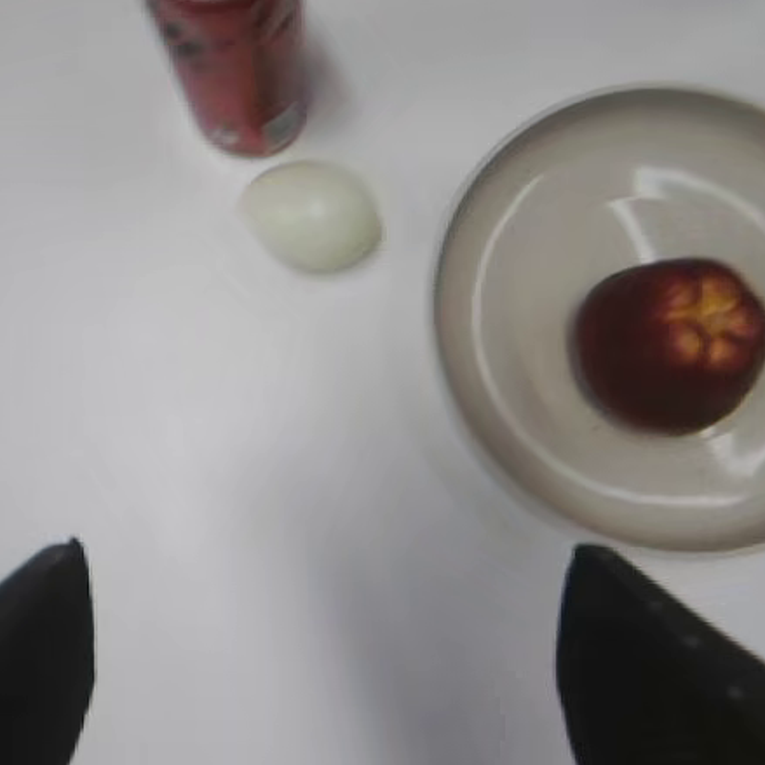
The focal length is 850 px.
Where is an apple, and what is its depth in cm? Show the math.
Pixel: (673, 333)
Opposite edges: (656, 262), (690, 431)
Span in pixels = sqrt((690 - 656)^2 + (431 - 262)^2) = 172 px
True span: about 7.1 cm
Distance = focal length * true span / span in pixels = 850 * 7.1 / 172 = 35.1 cm
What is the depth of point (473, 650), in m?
0.40
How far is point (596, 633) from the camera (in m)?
0.11
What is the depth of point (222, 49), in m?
0.33
